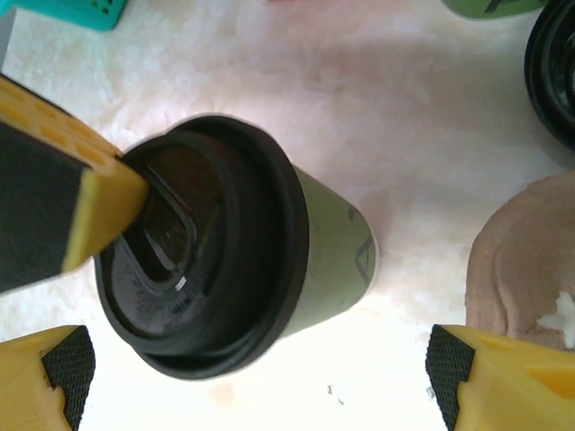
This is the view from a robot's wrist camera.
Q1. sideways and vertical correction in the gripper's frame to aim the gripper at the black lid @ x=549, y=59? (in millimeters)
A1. 114mm to the right, 56mm up.

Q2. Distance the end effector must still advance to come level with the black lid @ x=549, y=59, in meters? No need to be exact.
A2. Approx. 0.09m.

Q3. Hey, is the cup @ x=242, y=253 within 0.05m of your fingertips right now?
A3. Yes.

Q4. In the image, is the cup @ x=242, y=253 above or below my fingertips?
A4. Above.

